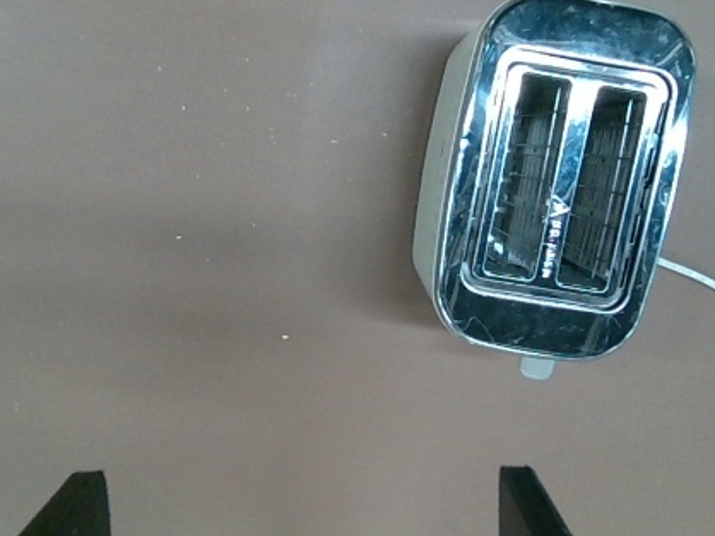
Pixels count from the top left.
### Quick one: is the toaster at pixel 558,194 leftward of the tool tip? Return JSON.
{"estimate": false}

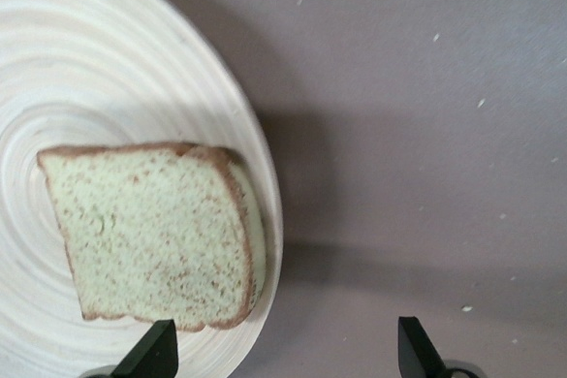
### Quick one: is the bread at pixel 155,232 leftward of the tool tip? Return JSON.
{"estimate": true}

